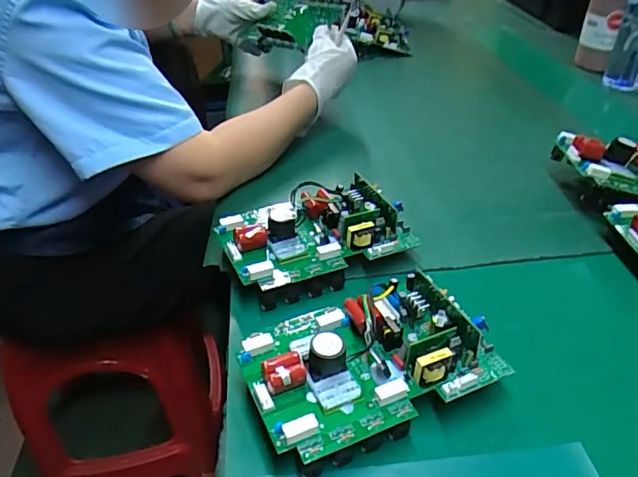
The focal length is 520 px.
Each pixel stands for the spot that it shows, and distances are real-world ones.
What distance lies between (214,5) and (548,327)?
2.652 ft

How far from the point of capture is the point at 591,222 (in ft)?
1.874

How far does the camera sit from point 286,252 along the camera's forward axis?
48.3cm

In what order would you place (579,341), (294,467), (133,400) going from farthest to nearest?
(133,400) → (579,341) → (294,467)

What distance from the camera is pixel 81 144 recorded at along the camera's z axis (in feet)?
1.748

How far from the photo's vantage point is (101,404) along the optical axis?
115.7 cm

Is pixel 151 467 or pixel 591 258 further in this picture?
pixel 151 467

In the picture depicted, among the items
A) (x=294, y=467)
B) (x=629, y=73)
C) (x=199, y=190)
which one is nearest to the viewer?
(x=294, y=467)

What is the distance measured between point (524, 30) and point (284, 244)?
1138 mm

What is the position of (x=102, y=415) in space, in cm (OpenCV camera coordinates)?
(-48.3, 39.6, 115.6)

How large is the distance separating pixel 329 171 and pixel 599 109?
2.158ft

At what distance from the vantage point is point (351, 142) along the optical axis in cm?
73.7

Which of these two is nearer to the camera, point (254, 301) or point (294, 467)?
point (294, 467)

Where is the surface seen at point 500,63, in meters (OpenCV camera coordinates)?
(0.453, -0.438, 1.292)

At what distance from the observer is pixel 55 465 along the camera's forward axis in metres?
0.923

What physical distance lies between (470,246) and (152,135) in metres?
0.358

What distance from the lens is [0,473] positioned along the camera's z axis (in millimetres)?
1440

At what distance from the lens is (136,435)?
3.810ft

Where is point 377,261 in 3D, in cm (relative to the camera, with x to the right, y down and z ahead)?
(5.7, 2.2, 50.2)

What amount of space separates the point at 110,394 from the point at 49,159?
2.384 ft

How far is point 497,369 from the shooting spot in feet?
1.245

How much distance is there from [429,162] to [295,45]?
0.993ft

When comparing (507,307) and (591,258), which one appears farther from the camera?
(591,258)
